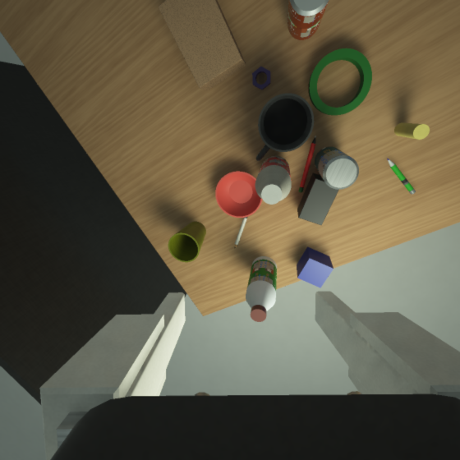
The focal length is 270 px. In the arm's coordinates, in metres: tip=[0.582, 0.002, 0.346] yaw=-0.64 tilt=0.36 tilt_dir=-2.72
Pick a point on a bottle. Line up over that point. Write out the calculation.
Bottle: at (273, 178)
Where the gripper would land: (270, 190)
Offset right in the picture ≈ 0.003 m
Offset up in the picture ≈ 0.011 m
Picture right, in the arm's axes = (cos(yaw), sin(yaw)) = (cos(-0.64), sin(-0.64)) = (0.802, -0.597)
Picture up, in the arm's axes = (-sin(yaw), cos(yaw)) = (0.597, 0.802)
Move = offset right × picture right + offset up × picture up = 0.003 × (0.802, -0.597) + 0.011 × (0.597, 0.802) = (0.009, 0.007) m
Target = tip + move = (0.582, 0.002) + (0.009, 0.007) = (0.591, 0.009) m
Length of the move = √(0.009² + 0.007²) = 0.011 m
Already lined up (within 0.02 m)? 0.011 < 0.02, so yes
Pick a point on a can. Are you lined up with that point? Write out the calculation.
Can: at (336, 167)
Where the gripper would land: (270, 190)
Offset right in the picture ≈ 0.097 m
Offset up in the picture ≈ 0.024 m
Picture right, in the arm's axes = (cos(yaw), sin(yaw)) = (cos(-0.64), sin(-0.64)) = (0.802, -0.597)
Picture up, in the arm's axes = (-sin(yaw), cos(yaw)) = (0.597, 0.802)
Move = offset right × picture right + offset up × picture up = 0.097 × (0.802, -0.597) + 0.024 × (0.597, 0.802) = (0.092, -0.039) m
Target = tip + move = (0.582, 0.002) + (0.092, -0.039) = (0.674, -0.037) m
Length of the move = √(0.092² + (-0.039)²) = 0.100 m
Lined up (within 0.02 m)? 0.100 ≥ 0.02, so no
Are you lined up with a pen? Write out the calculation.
Pen: at (307, 165)
Where the gripper would land: (270, 190)
Offset right in the picture ≈ 0.066 m
Offset up in the picture ≈ 0.007 m
Picture right, in the arm's axes = (cos(yaw), sin(yaw)) = (cos(-0.64), sin(-0.64)) = (0.802, -0.597)
Picture up, in the arm's axes = (-sin(yaw), cos(yaw)) = (0.597, 0.802)
Move = offset right × picture right + offset up × picture up = 0.066 × (0.802, -0.597) + 0.007 × (0.597, 0.802) = (0.057, -0.034) m
Target = tip + move = (0.582, 0.002) + (0.057, -0.034) = (0.639, -0.032) m
Length of the move = √(0.057² + (-0.034)²) = 0.066 m
Lined up (within 0.02 m)? 0.066 ≥ 0.02, so no
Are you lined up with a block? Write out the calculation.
Block: at (316, 200)
Where the gripper would land: (270, 190)
Offset right in the picture ≈ 0.085 m
Offset up in the picture ≈ -0.052 m
Picture right, in the arm's axes = (cos(yaw), sin(yaw)) = (cos(-0.64), sin(-0.64)) = (0.802, -0.597)
Picture up, in the arm's axes = (-sin(yaw), cos(yaw)) = (0.597, 0.802)
Move = offset right × picture right + offset up × picture up = 0.085 × (0.802, -0.597) + (-0.052) × (0.597, 0.802) = (0.037, -0.092) m
Target = tip + move = (0.582, 0.002) + (0.037, -0.092) = (0.619, -0.090) m
Length of the move = √(0.037² + (-0.092)²) = 0.099 m
Lined up (within 0.02 m)? 0.099 ≥ 0.02, so no
